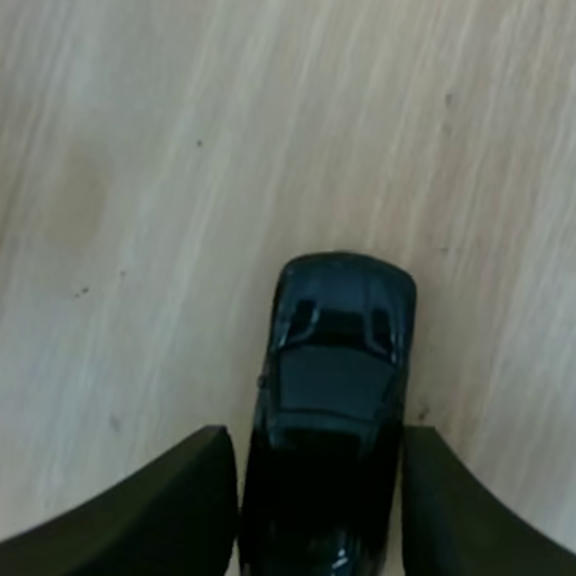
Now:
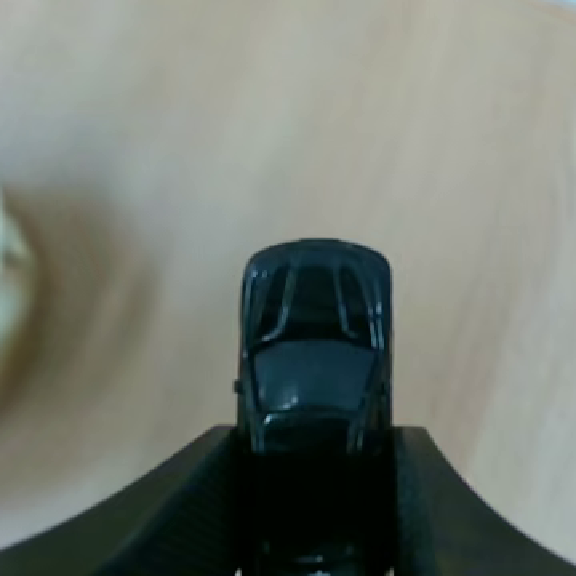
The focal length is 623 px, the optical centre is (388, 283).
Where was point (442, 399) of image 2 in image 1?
[472, 124]
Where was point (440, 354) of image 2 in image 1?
[464, 42]
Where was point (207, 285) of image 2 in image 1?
out of view
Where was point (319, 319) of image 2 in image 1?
moved
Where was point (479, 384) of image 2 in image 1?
[539, 93]
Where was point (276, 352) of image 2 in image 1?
moved
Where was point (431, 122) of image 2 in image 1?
out of view
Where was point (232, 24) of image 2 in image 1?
out of view
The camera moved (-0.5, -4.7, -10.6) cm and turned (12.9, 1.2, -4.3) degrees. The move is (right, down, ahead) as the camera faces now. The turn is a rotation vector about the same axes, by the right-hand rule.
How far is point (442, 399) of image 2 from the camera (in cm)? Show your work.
Same point in image 1: (472, 124)
Lens distortion: small
With the camera's turn undone = (472, 124) rotated by (-12.9, -1.2, 4.3) degrees = (463, 274)
Parallax in y = 274 - 399 = -125 px
Pixels from centre = 274 - 283 = -9 px
Depth = (focal length · move down - pixels from centre · move ahead) / parallax = (623 · (-4.7) - (-9) · (-10.6)) / (-125) = (-2928.1 - 95.4) / (-125) = -3023.5 / (-125) = 24.2 cm
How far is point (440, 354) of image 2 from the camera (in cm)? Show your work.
Same point in image 1: (464, 42)
Lens distortion: small
With the camera's turn undone = (464, 42) rotated by (-12.9, -1.2, 4.3) degrees = (459, 198)
Parallax in y = 198 - 354 = -156 px
Pixels from centre = 198 - 283 = -85 px
Depth = (focal length · move down - pixels from centre · move ahead) / parallax = (623 · (-4.7) - (-85) · (-10.6)) / (-156) = (-2928.1 - 901) / (-156) = -3829.1 / (-156) = 24.5 cm
